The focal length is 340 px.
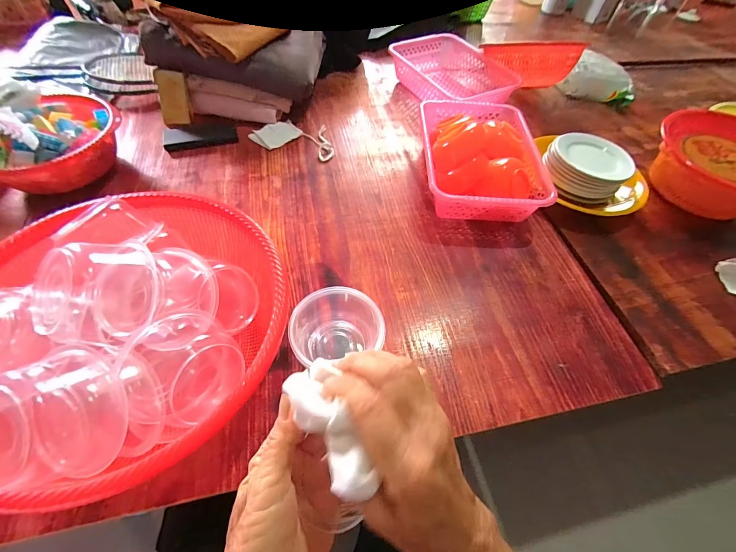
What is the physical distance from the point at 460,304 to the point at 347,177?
34.2 cm

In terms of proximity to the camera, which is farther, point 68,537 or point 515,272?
point 68,537

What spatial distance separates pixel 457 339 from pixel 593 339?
0.673ft

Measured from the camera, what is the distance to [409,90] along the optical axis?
0.909 meters

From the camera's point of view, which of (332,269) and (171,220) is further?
(332,269)

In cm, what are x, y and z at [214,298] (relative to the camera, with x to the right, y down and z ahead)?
(-17.4, 2.6, 38.0)

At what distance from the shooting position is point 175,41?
0.677 metres

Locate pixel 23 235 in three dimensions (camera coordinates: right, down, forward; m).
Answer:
(-0.406, -0.048, 0.396)

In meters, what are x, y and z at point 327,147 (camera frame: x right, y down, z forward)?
(-0.086, -0.275, 0.718)

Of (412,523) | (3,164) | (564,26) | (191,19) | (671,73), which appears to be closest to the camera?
(412,523)

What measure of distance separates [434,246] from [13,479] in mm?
543

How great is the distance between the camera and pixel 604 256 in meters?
0.593

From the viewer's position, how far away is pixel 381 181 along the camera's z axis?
2.211 ft

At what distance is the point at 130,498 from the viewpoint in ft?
1.143

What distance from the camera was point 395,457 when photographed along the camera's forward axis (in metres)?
0.178

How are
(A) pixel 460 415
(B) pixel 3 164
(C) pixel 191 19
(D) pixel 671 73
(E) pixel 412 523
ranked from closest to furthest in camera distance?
(E) pixel 412 523, (A) pixel 460 415, (B) pixel 3 164, (C) pixel 191 19, (D) pixel 671 73

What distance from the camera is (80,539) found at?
0.689 m

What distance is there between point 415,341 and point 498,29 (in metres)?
1.293

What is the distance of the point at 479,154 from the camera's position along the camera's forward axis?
0.586 meters

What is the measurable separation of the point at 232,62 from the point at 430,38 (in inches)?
21.55

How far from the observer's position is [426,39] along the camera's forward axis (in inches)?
35.54

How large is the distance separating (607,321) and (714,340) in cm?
14.2

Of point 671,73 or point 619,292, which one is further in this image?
point 671,73
